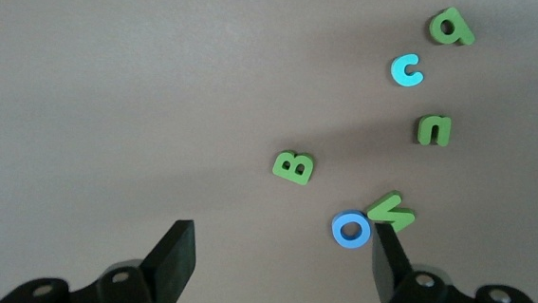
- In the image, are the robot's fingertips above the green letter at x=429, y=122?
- No.
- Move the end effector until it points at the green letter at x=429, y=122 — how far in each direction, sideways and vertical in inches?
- It needs 4.3 inches right and 1.5 inches up.
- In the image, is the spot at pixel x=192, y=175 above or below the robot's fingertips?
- The spot at pixel x=192, y=175 appears above the robot's fingertips in the image.
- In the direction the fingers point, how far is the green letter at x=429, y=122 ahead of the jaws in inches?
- 5.2 inches ahead.
